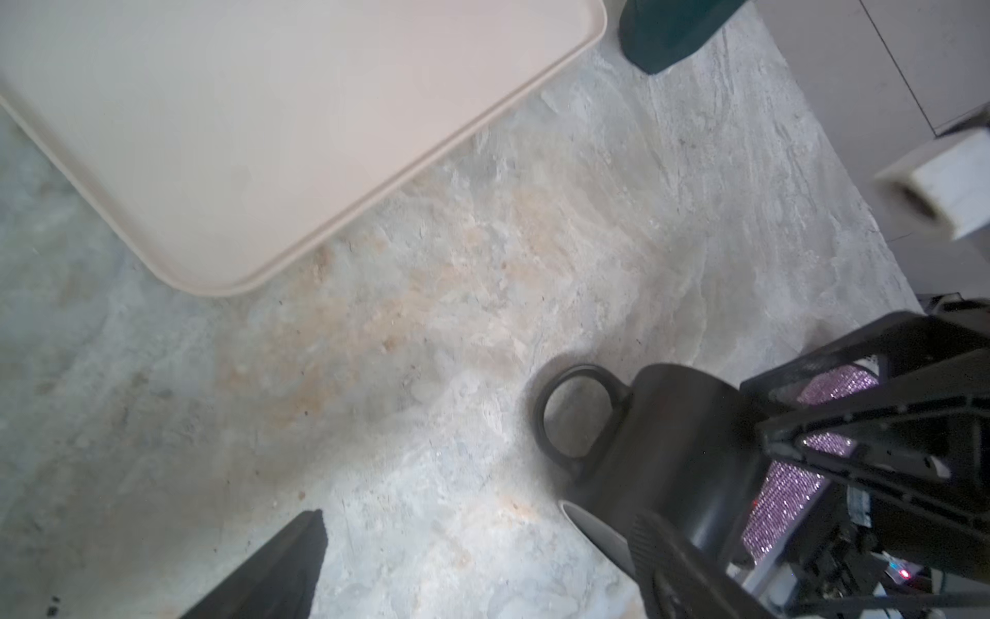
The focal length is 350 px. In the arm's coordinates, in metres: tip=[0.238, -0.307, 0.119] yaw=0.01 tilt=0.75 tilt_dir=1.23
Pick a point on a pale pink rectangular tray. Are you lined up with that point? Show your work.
Pale pink rectangular tray: at (232, 121)
Spot straight below the gripper: (421, 464)
Offset right in the picture ~ -0.115 m
Offset up in the picture ~ 0.180 m
Picture right, in the arm's axes = (cos(yaw), sin(yaw)) = (cos(0.01), sin(0.01)) = (1.000, 0.010)
Picture up, in the arm's axes = (-sin(yaw), cos(yaw)) = (-0.010, 1.000)
Move = offset right * picture right + offset up * picture up = -0.115 * (1.000, 0.010) + 0.180 * (-0.010, 1.000) = (-0.117, 0.179) m
Target = tip + move = (0.238, -0.307) + (-0.117, 0.179) = (0.121, -0.128) m
Length of the move = sqrt((-0.117)**2 + 0.179**2) = 0.214 m
Lined up (within 0.02 m)? 0.214 >= 0.02, so no
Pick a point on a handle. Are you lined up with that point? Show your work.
Handle: at (596, 372)
Spot straight below the gripper: (421, 464)
Offset right in the picture ~ 0.114 m
Offset up in the picture ~ 0.051 m
Picture right, in the arm's axes = (cos(yaw), sin(yaw)) = (cos(0.01), sin(0.01)) = (1.000, 0.010)
Picture up, in the arm's axes = (-sin(yaw), cos(yaw)) = (-0.010, 1.000)
Move = offset right * picture right + offset up * picture up = 0.114 * (1.000, 0.010) + 0.051 * (-0.010, 1.000) = (0.113, 0.052) m
Target = tip + move = (0.238, -0.307) + (0.113, 0.052) = (0.351, -0.255) m
Length of the move = sqrt(0.113**2 + 0.052**2) = 0.124 m
Lined up (within 0.02 m)? 0.124 >= 0.02, so no
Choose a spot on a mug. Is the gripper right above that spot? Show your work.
Mug: at (675, 458)
Spot straight below the gripper: (421, 464)
Offset right in the picture ~ 0.119 m
Offset up in the picture ~ 0.005 m
Picture right, in the arm's axes = (cos(yaw), sin(yaw)) = (cos(0.01), sin(0.01)) = (1.000, 0.010)
Picture up, in the arm's axes = (-sin(yaw), cos(yaw)) = (-0.010, 1.000)
Move = offset right * picture right + offset up * picture up = 0.119 * (1.000, 0.010) + 0.005 * (-0.010, 1.000) = (0.119, 0.006) m
Target = tip + move = (0.238, -0.307) + (0.119, 0.006) = (0.357, -0.301) m
Length of the move = sqrt(0.119**2 + 0.006**2) = 0.119 m
Lined up (within 0.02 m)? 0.119 >= 0.02, so no
